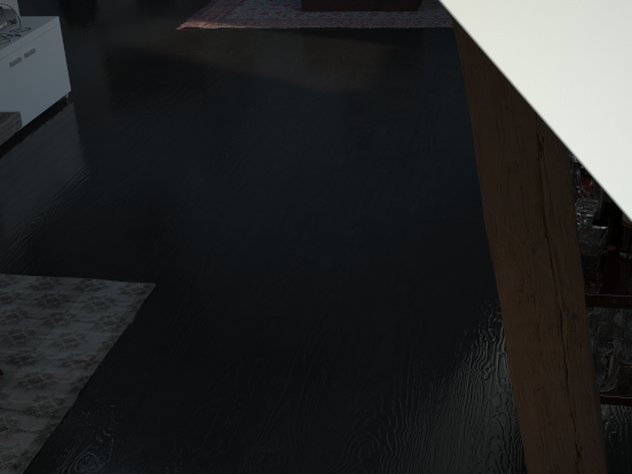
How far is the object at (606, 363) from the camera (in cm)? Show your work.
Opposite edges: (606, 340), (606, 392)
Physical size ≈ 13.3 cm
Size in the image = 392 − 340 = 52 px
Focal length ≈ 1020 px
Distance = focal length × physical size / size in the image = 1020 × 13.3 / 52 = 260.9 cm
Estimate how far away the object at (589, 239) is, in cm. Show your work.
Opposite edges: (586, 199), (596, 291)
Physical size ≈ 22.1 cm
Size in the image = √((596 − 586)² + (291 − 199)²) = 93 px
Distance = focal length × physical size / size in the image = 1020 × 22.1 / 93 = 242.4 cm
